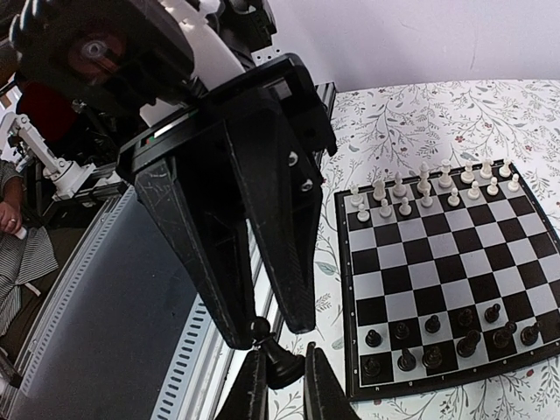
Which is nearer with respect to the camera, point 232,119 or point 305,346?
point 232,119

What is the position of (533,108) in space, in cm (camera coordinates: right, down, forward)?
(50.0, -19.6, 42.2)

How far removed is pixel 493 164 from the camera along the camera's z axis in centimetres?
35.8

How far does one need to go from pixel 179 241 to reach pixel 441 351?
0.261m

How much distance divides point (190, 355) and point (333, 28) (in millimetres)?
722

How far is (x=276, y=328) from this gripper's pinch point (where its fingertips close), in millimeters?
254

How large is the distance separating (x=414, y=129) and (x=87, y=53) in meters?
0.535

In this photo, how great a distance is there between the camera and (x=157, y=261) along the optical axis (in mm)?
479

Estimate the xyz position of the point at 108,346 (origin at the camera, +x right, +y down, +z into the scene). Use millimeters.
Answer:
(-274, 218, 383)

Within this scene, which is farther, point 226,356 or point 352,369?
point 226,356

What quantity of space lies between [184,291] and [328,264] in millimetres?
213

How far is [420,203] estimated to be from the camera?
1.181 ft

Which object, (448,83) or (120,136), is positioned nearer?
(448,83)

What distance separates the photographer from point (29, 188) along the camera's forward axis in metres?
2.303

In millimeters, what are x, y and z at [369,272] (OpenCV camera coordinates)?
(100, 73, 323)

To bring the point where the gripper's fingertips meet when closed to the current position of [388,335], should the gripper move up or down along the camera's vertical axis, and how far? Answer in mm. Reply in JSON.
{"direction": "down", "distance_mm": 75}

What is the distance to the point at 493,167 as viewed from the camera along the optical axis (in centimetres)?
35.4

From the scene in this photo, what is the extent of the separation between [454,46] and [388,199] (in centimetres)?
49.8

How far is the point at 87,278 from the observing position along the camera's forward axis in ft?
1.698

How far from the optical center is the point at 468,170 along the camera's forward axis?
0.344 metres

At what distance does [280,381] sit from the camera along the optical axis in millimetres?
80

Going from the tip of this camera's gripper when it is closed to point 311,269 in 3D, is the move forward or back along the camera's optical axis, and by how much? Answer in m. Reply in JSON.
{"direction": "forward", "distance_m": 0.024}

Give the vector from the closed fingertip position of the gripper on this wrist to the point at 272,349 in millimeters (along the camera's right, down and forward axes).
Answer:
(-4, -8, -7)

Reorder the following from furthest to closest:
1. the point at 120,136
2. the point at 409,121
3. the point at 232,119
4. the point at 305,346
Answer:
1. the point at 120,136
2. the point at 409,121
3. the point at 305,346
4. the point at 232,119

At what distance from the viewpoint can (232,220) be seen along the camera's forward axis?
0.470 ft

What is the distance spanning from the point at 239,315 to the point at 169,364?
310 mm

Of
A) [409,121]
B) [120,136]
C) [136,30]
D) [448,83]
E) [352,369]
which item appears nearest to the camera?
[136,30]
